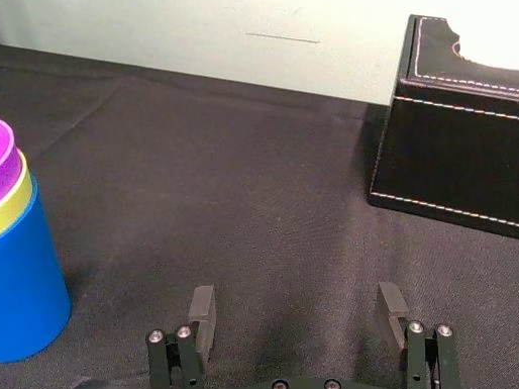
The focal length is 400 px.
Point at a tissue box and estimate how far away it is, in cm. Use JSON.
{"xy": [485, 148], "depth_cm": 22.7}
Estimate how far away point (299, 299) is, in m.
0.22
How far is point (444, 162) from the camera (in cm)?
24.1
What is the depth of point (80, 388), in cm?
18.0
